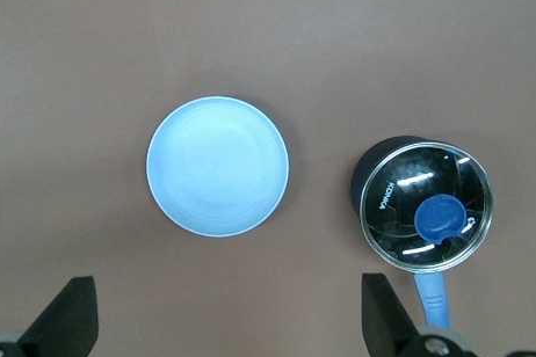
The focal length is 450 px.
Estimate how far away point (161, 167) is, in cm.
64.0
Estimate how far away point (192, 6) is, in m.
0.633
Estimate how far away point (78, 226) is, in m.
0.670
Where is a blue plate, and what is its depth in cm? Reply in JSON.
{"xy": [216, 165], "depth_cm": 65.3}
